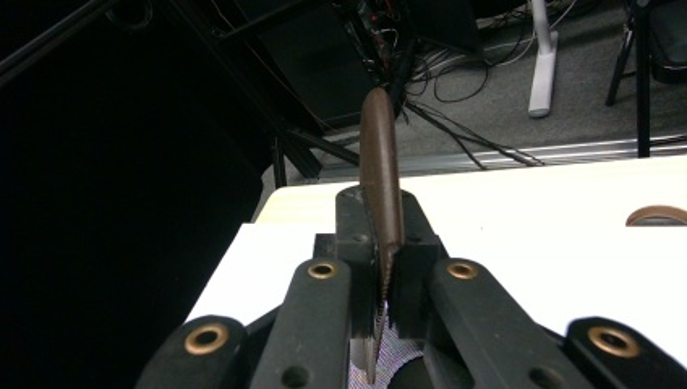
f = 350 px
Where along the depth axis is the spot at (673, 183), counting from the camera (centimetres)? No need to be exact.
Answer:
Looks like 33 centimetres.
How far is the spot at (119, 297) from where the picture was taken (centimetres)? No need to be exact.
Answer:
Approximately 109 centimetres.
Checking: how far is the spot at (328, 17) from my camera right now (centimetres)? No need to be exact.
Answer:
133 centimetres from the camera.
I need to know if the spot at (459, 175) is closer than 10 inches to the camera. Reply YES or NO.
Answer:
NO.
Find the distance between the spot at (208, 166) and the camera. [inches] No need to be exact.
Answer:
The spot at (208, 166) sits about 56 inches away.
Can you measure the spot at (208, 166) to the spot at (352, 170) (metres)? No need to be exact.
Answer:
Roughly 0.66 metres.
